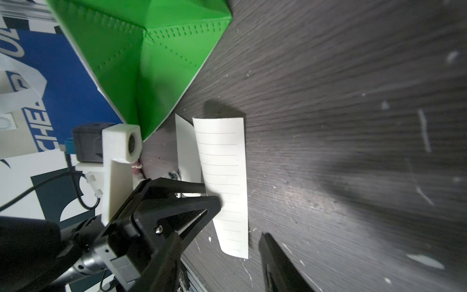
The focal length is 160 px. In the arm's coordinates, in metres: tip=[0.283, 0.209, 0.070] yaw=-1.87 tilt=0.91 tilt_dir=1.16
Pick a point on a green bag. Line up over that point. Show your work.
Green bag: pixel (169, 39)
Spot straight below the gripper: (283, 199)
Offset right in the image ≈ -0.112 m
Offset up in the image ≈ 0.113 m
Image right, in the arm's axes = (cos(yaw), sin(yaw)) = (cos(-1.87), sin(-1.87)) = (-0.295, -0.956)
Image up, in the arm's axes = (-sin(yaw), cos(yaw)) = (0.956, -0.295)
Move = offset right · image right + offset up · image up = -0.112 · (-0.295, -0.956) + 0.113 · (0.956, -0.295) = (0.141, 0.074) m
Target = tip + move = (0.283, 0.209) + (0.141, 0.074) = (0.424, 0.283) m
Distance to move = √(0.141² + 0.074²) = 0.159 m
Lined up to begin with (within 0.02 m)? 0.159 ≥ 0.02, so no
